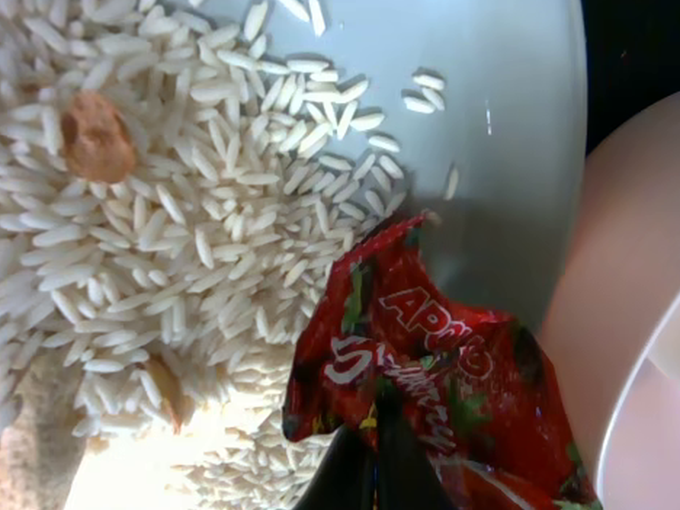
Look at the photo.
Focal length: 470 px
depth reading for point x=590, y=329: 0.083 m.
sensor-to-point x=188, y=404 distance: 0.085 m.
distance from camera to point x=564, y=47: 0.076 m.
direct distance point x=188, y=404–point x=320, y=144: 0.052 m.
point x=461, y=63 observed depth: 0.088 m.
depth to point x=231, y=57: 0.076 m.
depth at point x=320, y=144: 0.087 m.
